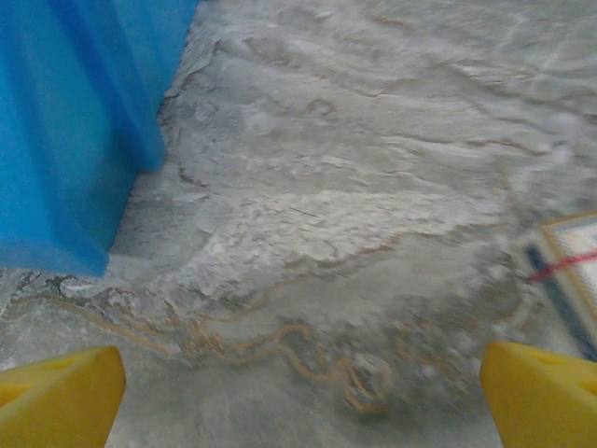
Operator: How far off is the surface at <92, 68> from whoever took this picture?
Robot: 11.4 centimeters
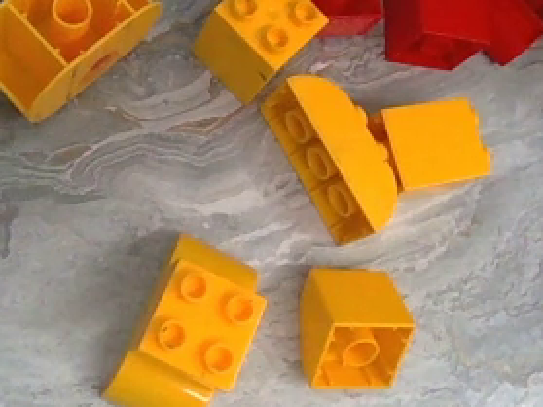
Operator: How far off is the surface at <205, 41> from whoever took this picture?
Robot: 28.9 centimeters
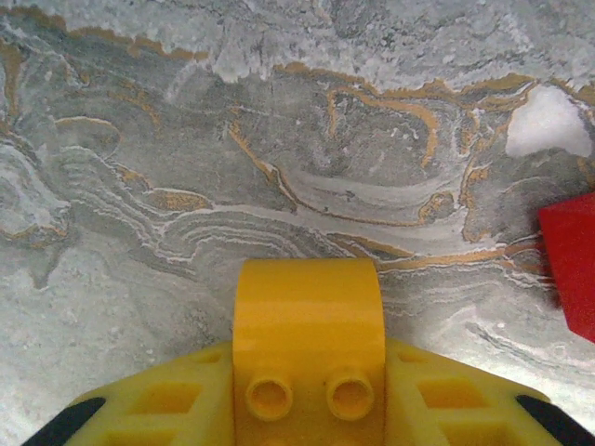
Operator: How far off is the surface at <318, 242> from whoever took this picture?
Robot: 9.2 centimeters
